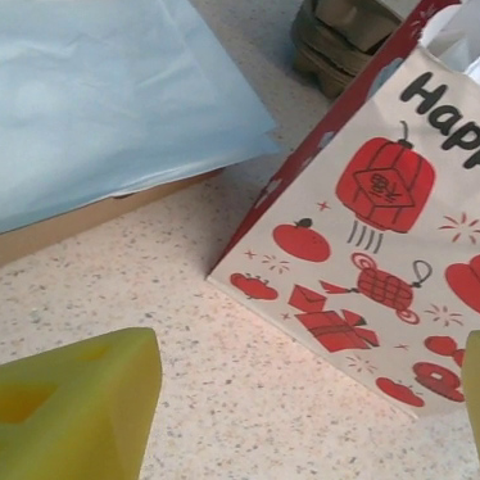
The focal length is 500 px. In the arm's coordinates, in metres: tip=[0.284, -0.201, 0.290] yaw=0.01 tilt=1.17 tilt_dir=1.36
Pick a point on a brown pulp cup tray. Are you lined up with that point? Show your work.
Brown pulp cup tray: pixel (342, 18)
Where the gripper would land if lowered straight down: (92, 476)
Error right in the image ≈ 0.115 m
Error up in the image ≈ 0.369 m
Image right, in the arm's axes = (cos(yaw), sin(yaw)) = (cos(0.01), sin(0.01)) = (1.000, 0.010)
Image up, in the arm's axes = (-sin(yaw), cos(yaw)) = (-0.010, 1.000)
Move = error right × image right + error up × image up = 0.115 × (1.000, 0.010) + 0.369 × (-0.010, 1.000) = (0.111, 0.370) m
New position = tip + move = (0.284, -0.201) + (0.111, 0.370) = (0.395, 0.169) m
Length of the move = √(0.111² + 0.370²) = 0.386 m
Lined up (within 0.02 m)? 0.386 ≥ 0.02, so no
